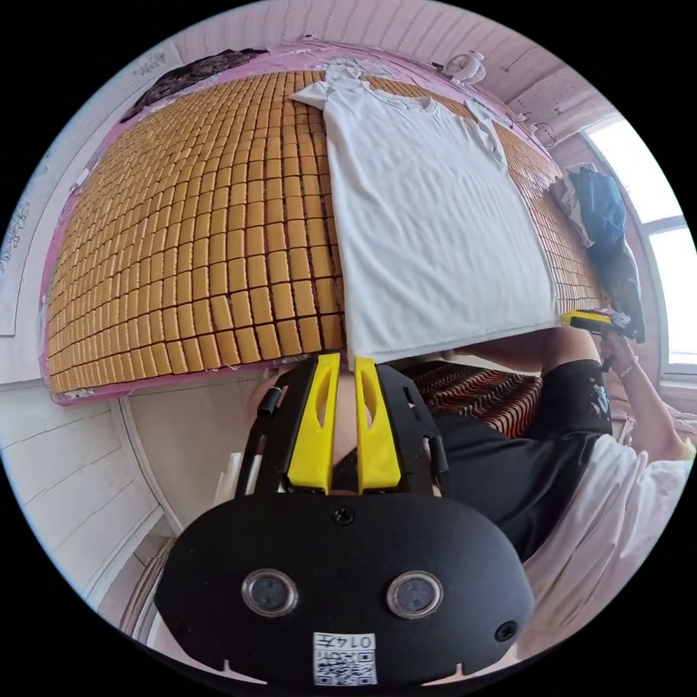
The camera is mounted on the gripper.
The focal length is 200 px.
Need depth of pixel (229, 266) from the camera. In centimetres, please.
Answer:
about 22.2 centimetres
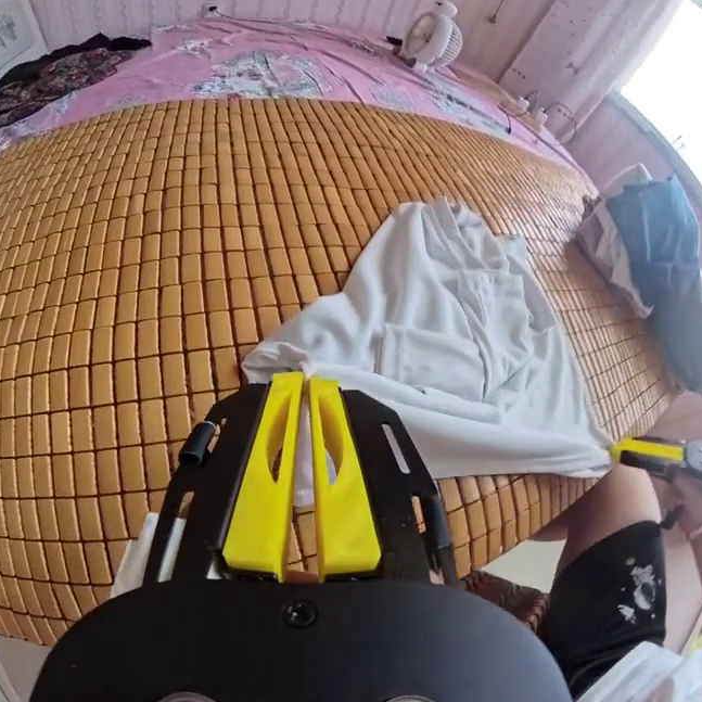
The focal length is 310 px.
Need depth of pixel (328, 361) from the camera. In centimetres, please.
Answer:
about 30.3 centimetres
